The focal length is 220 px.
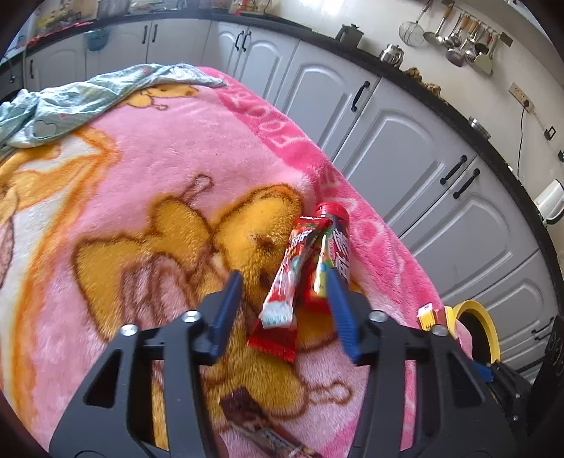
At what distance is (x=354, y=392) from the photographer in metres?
0.115

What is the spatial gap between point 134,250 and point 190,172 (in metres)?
0.092

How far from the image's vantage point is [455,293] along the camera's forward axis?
0.604 meters

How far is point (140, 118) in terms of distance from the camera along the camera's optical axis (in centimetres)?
21.7

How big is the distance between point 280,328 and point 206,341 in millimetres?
66

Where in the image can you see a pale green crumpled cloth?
[71, 102]

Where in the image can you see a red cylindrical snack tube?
[331, 254]

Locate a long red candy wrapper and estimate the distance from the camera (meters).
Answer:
(289,278), 0.140 meters

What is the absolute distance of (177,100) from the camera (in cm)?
27.0

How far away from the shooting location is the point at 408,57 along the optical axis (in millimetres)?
768

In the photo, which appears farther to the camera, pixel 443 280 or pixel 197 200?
pixel 443 280

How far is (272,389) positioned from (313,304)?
64 mm

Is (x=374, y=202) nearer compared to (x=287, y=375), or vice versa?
(x=287, y=375)

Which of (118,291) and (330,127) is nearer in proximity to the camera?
(118,291)

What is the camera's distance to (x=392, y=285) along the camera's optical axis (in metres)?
0.183

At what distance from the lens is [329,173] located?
254 millimetres

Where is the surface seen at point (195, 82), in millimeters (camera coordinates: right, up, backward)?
(-164, 268, -324)

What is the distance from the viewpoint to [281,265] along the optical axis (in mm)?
150

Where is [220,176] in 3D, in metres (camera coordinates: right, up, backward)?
(-0.058, 0.046, -0.199)

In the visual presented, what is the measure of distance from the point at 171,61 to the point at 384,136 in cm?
137.0
